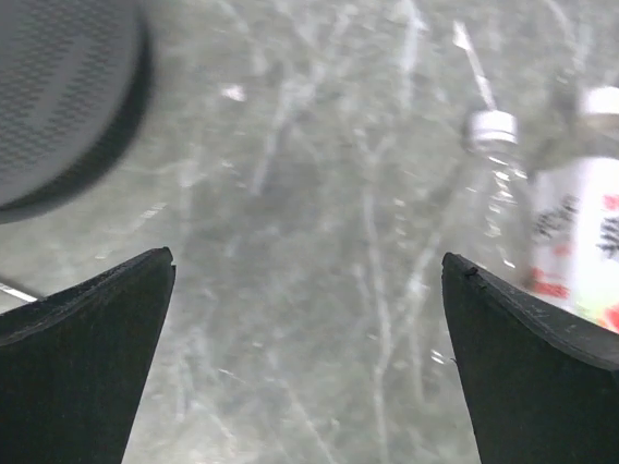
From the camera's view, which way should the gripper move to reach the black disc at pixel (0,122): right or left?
Left
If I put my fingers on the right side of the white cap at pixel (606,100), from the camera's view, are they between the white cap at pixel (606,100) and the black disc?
No
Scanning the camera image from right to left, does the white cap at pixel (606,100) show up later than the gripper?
No
